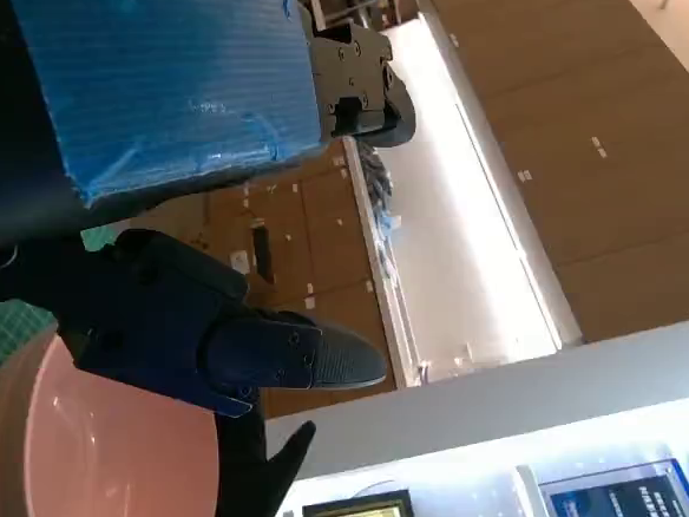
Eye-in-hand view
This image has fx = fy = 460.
When point (x=536, y=263) and point (x=381, y=218) are compared by distance to the camera, the closer is point (x=536, y=263).
The distance of point (x=306, y=227) from point (x=450, y=512) is about 4.2 ft.
Comparing point (x=450, y=512) and point (x=570, y=175), the smaller distance from the camera belongs to point (x=450, y=512).
The depth at point (x=572, y=21) is 8.1 ft.
The distance from the camera to point (x=665, y=83) is 7.1 ft.
